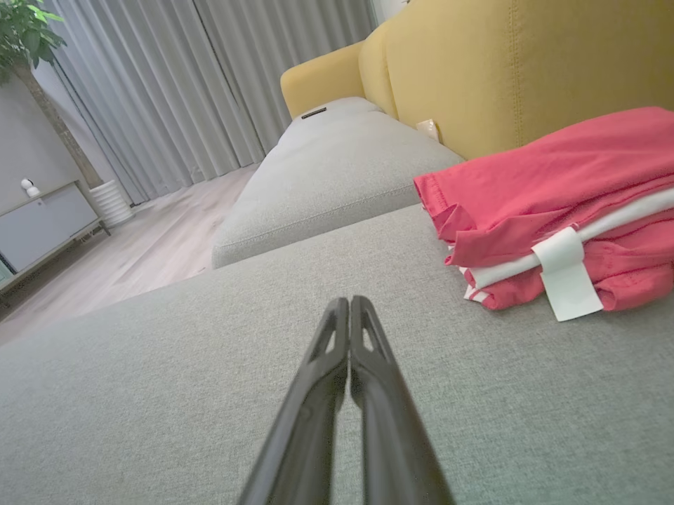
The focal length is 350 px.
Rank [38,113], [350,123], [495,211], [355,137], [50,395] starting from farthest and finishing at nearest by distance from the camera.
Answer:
1. [38,113]
2. [350,123]
3. [355,137]
4. [50,395]
5. [495,211]

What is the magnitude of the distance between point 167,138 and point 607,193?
4.191 metres

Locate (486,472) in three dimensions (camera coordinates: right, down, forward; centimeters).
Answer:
(6.8, 9.9, 14.5)

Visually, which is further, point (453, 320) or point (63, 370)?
point (63, 370)

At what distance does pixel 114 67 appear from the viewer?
3.431 m

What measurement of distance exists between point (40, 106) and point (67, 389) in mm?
3704

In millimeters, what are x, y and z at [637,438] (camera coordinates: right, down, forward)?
(132, 81, 138)

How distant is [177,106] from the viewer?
11.814 ft

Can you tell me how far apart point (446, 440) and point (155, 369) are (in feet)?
0.788

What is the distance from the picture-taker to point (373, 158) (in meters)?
0.761

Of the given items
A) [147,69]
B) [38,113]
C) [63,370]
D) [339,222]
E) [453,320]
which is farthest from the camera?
[147,69]

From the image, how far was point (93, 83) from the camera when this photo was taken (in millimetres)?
3483

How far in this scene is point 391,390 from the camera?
6.8cm

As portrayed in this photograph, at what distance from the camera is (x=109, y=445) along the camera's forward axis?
227 millimetres

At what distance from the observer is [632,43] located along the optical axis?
18.97 inches

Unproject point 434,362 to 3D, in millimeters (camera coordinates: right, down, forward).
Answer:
(58, 66, 202)

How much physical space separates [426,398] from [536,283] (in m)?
0.104

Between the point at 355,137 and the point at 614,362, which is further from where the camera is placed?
the point at 355,137

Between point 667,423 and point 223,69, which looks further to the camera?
point 223,69

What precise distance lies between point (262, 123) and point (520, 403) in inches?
154.16

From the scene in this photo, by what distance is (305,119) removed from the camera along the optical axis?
1.987 meters

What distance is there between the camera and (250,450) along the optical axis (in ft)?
0.623

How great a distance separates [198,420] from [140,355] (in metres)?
0.131
